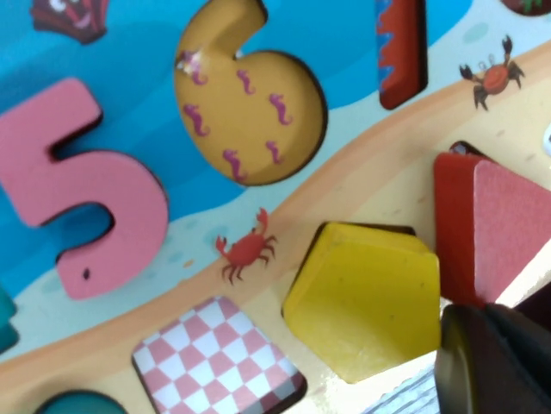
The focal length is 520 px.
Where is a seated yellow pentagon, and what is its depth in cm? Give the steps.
Position in the image: (366, 297)
Edge pixels: (283, 302), (439, 302)
Span in pixels = 439 − 283 = 156 px
True span ≈ 3.3 cm
Distance = focal length × true span ÷ span in pixels = 520 × 3.3 ÷ 156 = 11.0 cm
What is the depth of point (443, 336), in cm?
11.3
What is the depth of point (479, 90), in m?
0.120
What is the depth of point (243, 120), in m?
0.113
